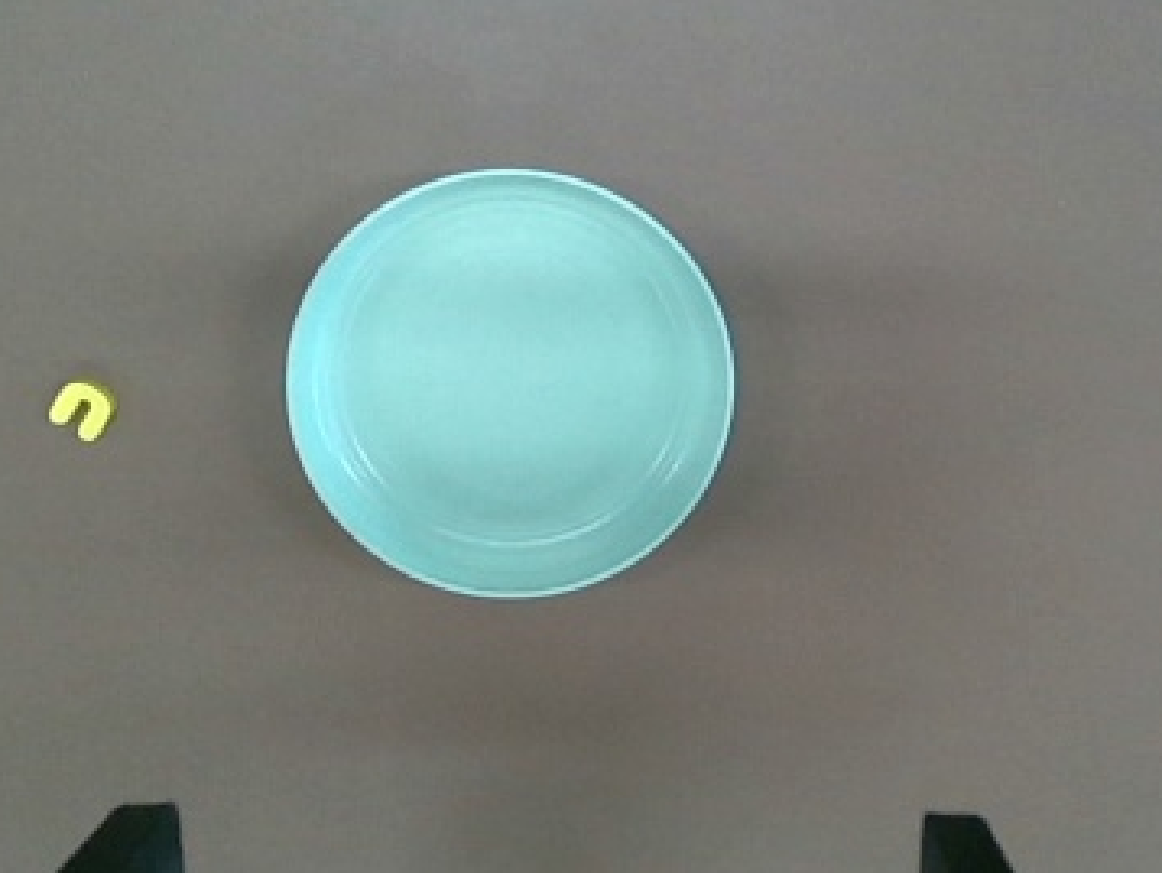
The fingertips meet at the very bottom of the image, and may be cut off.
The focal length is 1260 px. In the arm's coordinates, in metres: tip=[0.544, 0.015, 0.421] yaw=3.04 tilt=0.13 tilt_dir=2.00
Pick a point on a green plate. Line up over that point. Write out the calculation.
Green plate: pixel (514, 387)
Where the gripper would land: (550, 307)
Error right in the image ≈ -0.018 m
Error up in the image ≈ -0.038 m
Image right, in the arm's axes = (cos(yaw), sin(yaw)) = (cos(3.04), sin(3.04)) = (-0.995, 0.101)
Image up, in the arm's axes = (-sin(yaw), cos(yaw)) = (-0.101, -0.995)
Move = error right × image right + error up × image up = -0.018 × (-0.995, 0.101) + (-0.038) × (-0.101, -0.995) = (0.022, 0.036) m
Target = tip + move = (0.544, 0.015) + (0.022, 0.036) = (0.566, 0.051) m
Distance to move = √(0.022² + 0.036²) = 0.042 m
Lined up before the move (within 0.02 m)? 0.042 ≥ 0.02, so no
